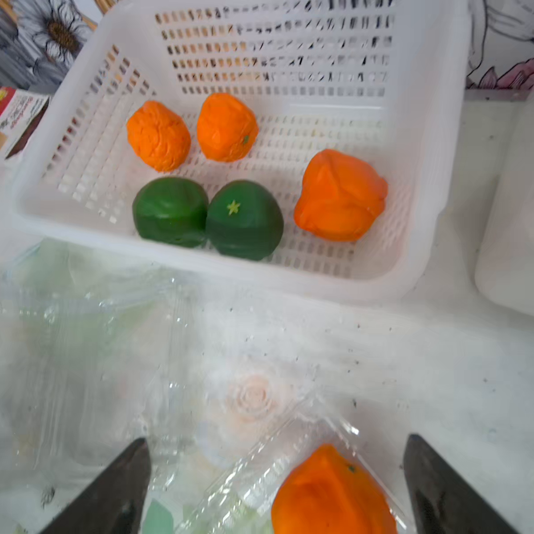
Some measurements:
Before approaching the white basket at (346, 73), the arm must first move 7.2 centimetres right and 12.7 centimetres up.
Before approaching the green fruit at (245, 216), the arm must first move 2.7 centimetres left and 1.8 centimetres up.
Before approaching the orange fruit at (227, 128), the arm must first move 5.2 centimetres left and 7.8 centimetres up.
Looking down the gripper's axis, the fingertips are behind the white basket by 31.0 centimetres.
